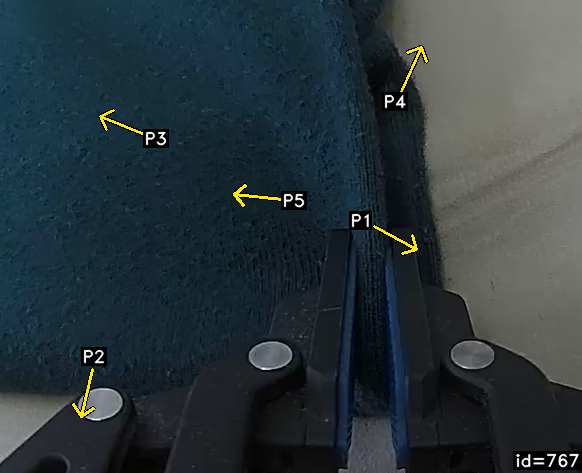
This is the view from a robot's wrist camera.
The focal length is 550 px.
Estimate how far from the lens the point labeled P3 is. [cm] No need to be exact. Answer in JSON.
{"value_cm": 18}
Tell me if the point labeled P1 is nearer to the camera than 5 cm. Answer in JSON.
{"value": false}
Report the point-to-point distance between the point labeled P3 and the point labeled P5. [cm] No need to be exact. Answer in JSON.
{"value_cm": 7}
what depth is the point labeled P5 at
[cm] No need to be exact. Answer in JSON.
{"value_cm": 15}
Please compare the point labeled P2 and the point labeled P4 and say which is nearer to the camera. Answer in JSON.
{"value": "point labeled P2"}
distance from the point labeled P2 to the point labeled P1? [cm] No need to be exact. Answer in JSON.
{"value_cm": 7}
